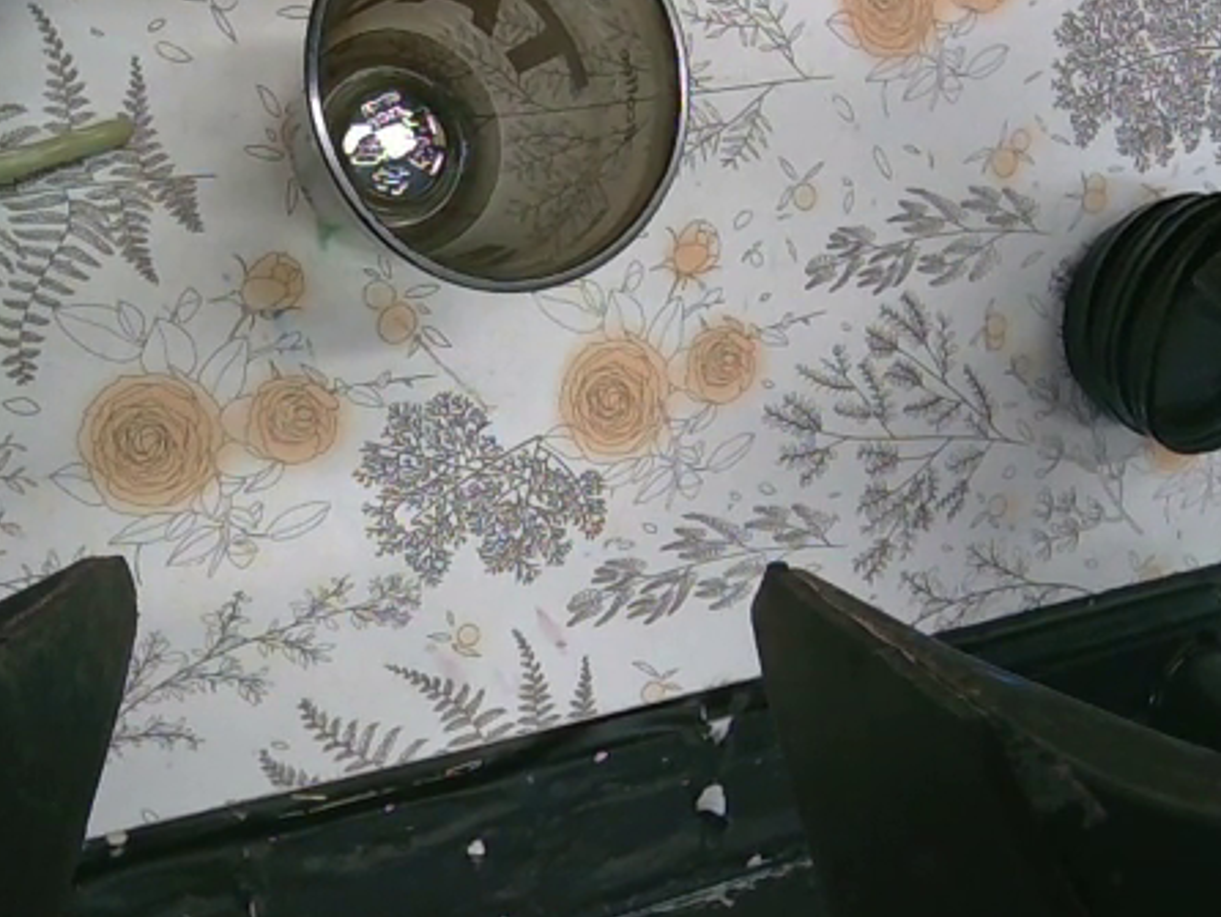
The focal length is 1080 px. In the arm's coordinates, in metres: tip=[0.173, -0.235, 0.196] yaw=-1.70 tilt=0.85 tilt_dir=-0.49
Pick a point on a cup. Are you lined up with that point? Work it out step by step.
Cup: pixel (491, 110)
Spot straight below the gripper: (222, 468)
Gap right in the picture ≈ 0.079 m
Gap up in the picture ≈ 0.106 m
Picture right, in the arm's axes = (cos(yaw), sin(yaw)) = (cos(-1.70), sin(-1.70)) = (-0.129, -0.992)
Picture up, in the arm's axes = (-sin(yaw), cos(yaw)) = (0.992, -0.129)
Move = gap right · picture right + gap up · picture up = 0.079 · (-0.129, -0.992) + 0.106 · (0.992, -0.129) = (0.095, -0.092) m
Target = tip + move = (0.173, -0.235) + (0.095, -0.092) = (0.268, -0.327) m
Distance to move = √(0.095² + (-0.092)²) = 0.132 m
Lined up (within 0.02 m)? 0.132 ≥ 0.02, so no
